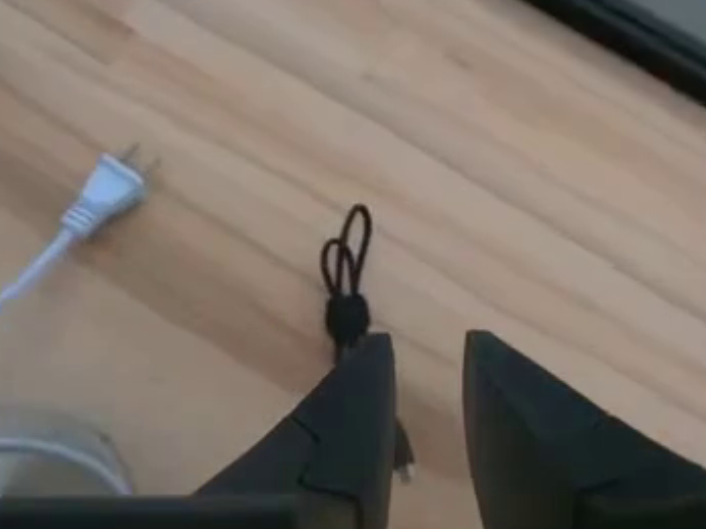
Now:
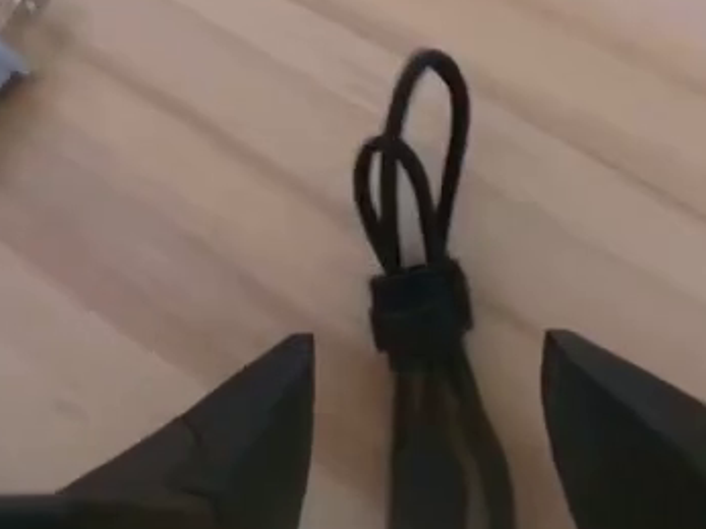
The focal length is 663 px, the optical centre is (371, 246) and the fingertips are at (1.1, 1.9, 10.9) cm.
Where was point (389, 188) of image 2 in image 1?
[339, 261]
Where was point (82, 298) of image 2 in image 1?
[170, 317]
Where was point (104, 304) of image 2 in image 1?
[183, 320]
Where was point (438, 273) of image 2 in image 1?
[359, 297]
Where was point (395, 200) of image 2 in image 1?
[341, 266]
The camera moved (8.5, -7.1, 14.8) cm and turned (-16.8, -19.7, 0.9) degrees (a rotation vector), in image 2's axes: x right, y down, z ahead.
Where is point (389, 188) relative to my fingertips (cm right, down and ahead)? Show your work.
Match in image 1: (339, 261)
Lens distortion: small
Corrected for the turn = (339, 261) rotated by (16.8, 19.7, -0.9) degrees = (577, 55)
Shift in x = 577 - 389 = 188 px
Pixels from centre = 577 - 371 = 206 px
Depth = (focal length · move right - pixels from centre · move ahead) / shift = (663 · 8.5 - 206 · 14.8) / 188 = (5635.5 - 3048.8) / 188 = 2586.7 / 188 = 13.8 cm
Right of the camera = (x - centre x) · depth / focal length = (389 - 371) · 13.8 / 663 = 0.4 cm
Down from the camera = (y - centre y) · depth / focal length = (188 - 246) · 13.8 / 663 = -1.2 cm
Offset = (right, down, depth) - fingertips = (0.4, -1.2, 13.8) - (1.1, 1.9, 10.9) = (-0.7, -3.1, 2.9) cm
If I closed now, would that point be between the fingertips? no
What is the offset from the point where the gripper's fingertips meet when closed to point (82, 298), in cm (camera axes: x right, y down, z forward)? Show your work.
Match in image 1: (170, 317)
Lens distortion: small
Corrected for the turn = (170, 317) rotated by (16.8, 19.7, -0.9) degrees = (404, 121)
Shift in x = 404 - 82 = 322 px
Pixels from centre = 404 - 371 = 33 px
Depth = (focal length · move right - pixels from centre · move ahead) / shift = (663 · 8.5 - 33 · 14.8) / 322 = (5635.5 - 488.4) / 322 = 5147.1 / 322 = 16.0 cm
Right of the camera = (x - centre x) · depth / focal length = (82 - 371) · 16.0 / 663 = -7.0 cm
Down from the camera = (y - centre y) · depth / focal length = (298 - 246) · 16.0 / 663 = 1.3 cm
Offset = (right, down, depth) - fingertips = (-7.0, 1.3, 16.0) - (1.1, 1.9, 10.9) = (-8.1, -0.6, 5.1) cm
If I closed now, would that point be between the fingertips? no
